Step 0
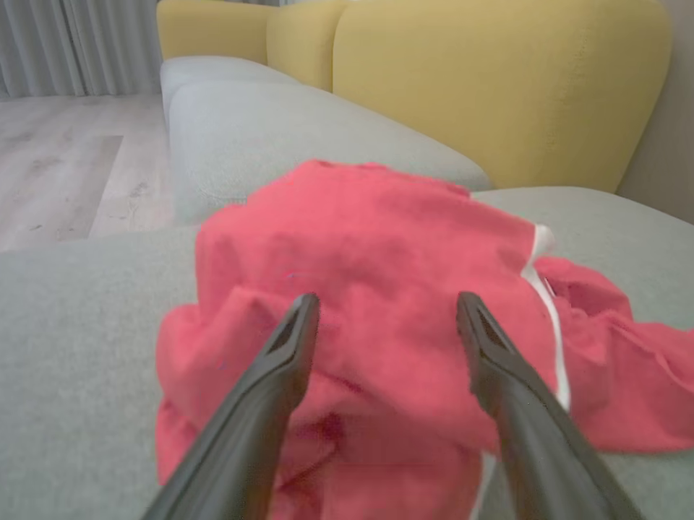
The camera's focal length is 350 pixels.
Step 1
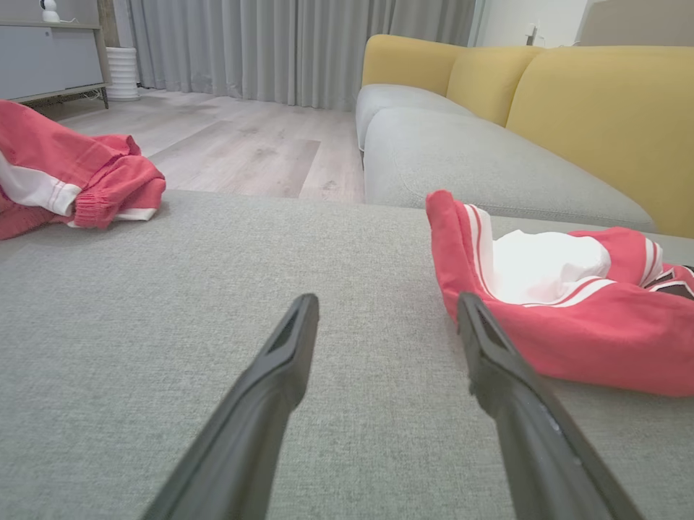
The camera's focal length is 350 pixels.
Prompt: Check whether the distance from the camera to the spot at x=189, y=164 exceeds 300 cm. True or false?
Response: false

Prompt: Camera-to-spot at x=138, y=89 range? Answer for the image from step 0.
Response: 305.3 cm

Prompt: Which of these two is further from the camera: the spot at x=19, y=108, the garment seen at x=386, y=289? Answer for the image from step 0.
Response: the spot at x=19, y=108

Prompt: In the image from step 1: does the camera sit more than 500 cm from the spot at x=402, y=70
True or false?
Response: false

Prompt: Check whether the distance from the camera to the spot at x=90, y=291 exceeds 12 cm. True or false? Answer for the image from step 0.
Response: true

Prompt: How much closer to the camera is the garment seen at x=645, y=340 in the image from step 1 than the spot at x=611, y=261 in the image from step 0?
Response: 12.6 cm

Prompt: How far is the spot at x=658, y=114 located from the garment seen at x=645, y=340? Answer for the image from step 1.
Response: 86.0 cm

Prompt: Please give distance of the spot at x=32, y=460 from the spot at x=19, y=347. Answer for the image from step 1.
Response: 8.2 cm

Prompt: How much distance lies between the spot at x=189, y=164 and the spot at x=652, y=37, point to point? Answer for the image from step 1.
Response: 188.5 cm

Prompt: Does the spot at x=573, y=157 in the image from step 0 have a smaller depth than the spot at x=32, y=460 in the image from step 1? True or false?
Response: false

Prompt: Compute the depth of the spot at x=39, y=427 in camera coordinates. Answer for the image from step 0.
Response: 15.8 cm

